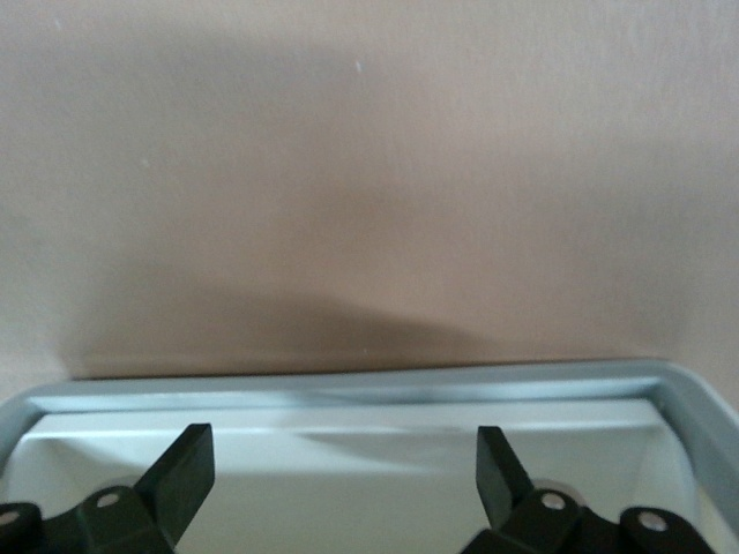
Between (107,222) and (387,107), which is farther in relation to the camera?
(107,222)

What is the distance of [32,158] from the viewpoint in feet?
0.521

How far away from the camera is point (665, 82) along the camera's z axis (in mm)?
129

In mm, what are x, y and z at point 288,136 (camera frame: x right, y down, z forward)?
(-28, -48, 147)

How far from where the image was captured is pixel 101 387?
196mm

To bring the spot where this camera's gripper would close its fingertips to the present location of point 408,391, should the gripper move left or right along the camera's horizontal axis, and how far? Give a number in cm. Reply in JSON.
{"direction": "right", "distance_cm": 2.4}

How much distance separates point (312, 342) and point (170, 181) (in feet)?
0.267

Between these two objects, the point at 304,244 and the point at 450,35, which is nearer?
the point at 450,35

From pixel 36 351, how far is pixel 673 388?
26.7cm

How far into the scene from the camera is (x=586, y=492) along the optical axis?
0.178 metres

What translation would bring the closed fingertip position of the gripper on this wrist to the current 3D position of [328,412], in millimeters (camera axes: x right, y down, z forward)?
(-7, -11, 12)

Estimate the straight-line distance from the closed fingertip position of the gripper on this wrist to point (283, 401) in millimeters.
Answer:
34

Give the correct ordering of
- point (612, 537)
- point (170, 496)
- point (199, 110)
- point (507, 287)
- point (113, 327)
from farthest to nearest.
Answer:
point (113, 327) > point (507, 287) > point (199, 110) > point (170, 496) > point (612, 537)

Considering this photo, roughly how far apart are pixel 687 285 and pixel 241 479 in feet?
0.625

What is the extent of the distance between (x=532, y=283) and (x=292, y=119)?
0.102 metres

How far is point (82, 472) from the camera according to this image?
193 mm

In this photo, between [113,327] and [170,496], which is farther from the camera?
[113,327]

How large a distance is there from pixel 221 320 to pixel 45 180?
0.081 meters

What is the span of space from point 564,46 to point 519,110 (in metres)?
0.020

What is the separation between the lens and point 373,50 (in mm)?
132

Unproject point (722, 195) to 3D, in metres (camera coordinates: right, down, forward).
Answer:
(0.113, -0.028, 0.143)

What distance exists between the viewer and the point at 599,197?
14.7cm

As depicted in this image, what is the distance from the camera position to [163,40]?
13.6 centimetres

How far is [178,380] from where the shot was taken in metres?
0.196

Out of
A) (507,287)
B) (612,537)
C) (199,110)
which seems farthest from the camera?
(507,287)

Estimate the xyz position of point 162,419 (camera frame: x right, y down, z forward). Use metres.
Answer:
(-0.086, 0.056, 0.182)

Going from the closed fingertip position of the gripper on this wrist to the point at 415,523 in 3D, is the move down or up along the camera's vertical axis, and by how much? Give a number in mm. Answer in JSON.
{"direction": "down", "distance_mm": 44}
